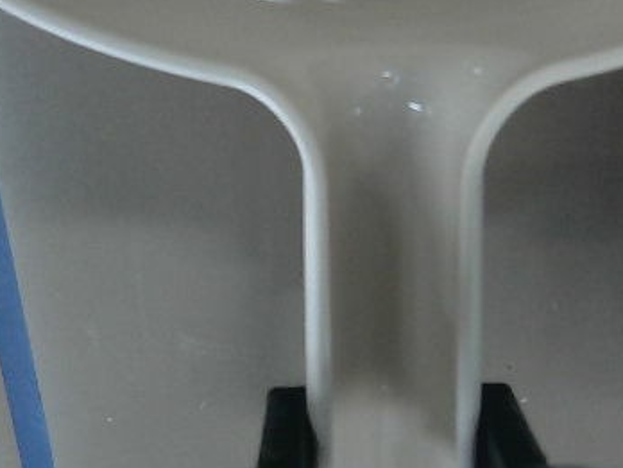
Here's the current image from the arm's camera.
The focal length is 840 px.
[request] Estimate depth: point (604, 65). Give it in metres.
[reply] Approximately 0.140 m.
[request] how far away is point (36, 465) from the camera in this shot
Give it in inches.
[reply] Around 9.7 in.
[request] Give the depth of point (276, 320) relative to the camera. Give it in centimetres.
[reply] About 22.6 cm from the camera.
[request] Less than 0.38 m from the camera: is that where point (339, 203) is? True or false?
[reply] True
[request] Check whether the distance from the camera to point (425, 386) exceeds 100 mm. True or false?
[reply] True
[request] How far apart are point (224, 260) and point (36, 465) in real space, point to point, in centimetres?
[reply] My estimate is 8.7 cm.
